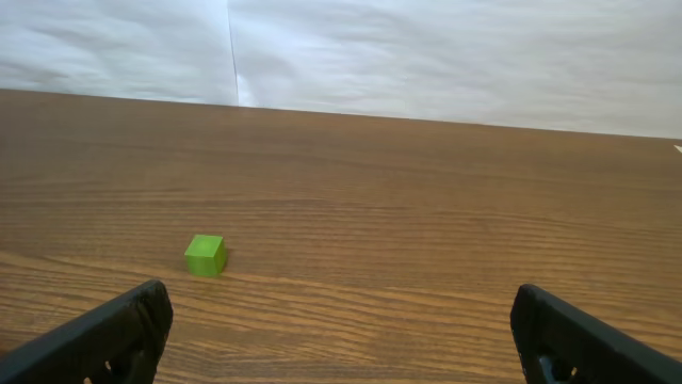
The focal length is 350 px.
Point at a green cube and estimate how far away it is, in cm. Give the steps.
Location: (207, 252)
Endpoints: (185, 255), (226, 255)
Apparent size = 226 - 185 = 41 px
Actual size ≈ 3.5 cm
Depth = focal length × actual size / apparent size = 350 × 3.5 / 41 = 29.9 cm
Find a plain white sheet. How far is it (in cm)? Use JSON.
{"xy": [119, 48], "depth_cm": 60.7}
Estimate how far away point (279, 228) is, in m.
0.381
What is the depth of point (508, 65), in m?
0.573
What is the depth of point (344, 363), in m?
0.259
